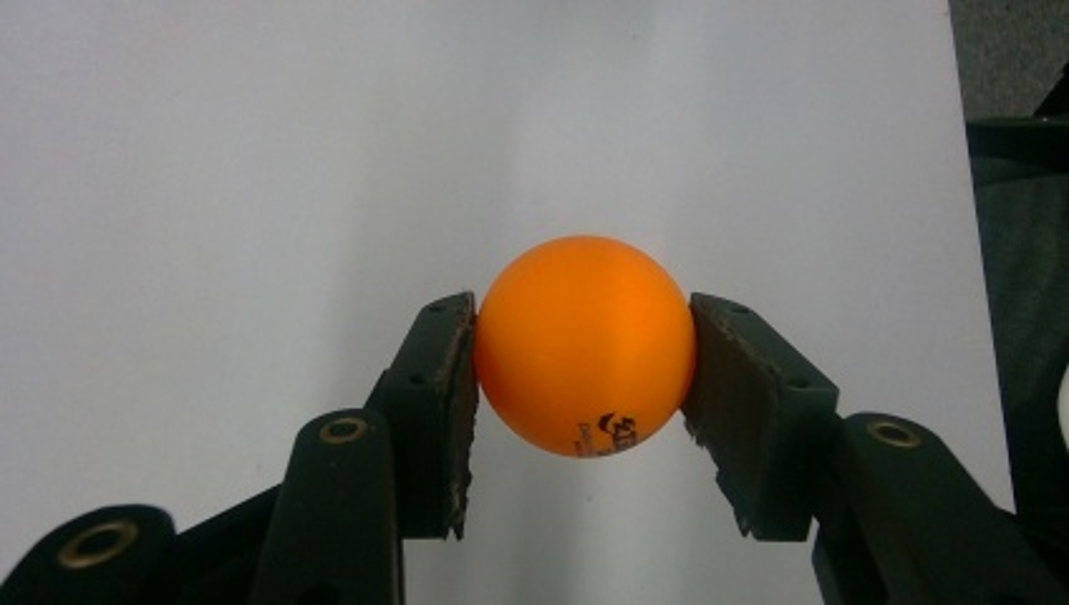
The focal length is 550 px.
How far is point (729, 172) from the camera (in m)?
0.209
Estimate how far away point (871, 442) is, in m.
0.065
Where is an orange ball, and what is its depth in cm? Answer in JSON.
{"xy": [583, 323], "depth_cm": 7.7}
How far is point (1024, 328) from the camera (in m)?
0.276
